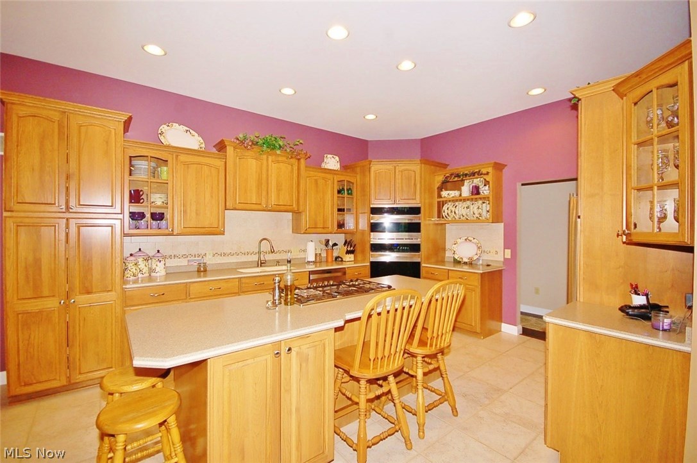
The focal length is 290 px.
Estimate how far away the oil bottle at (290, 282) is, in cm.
219.3
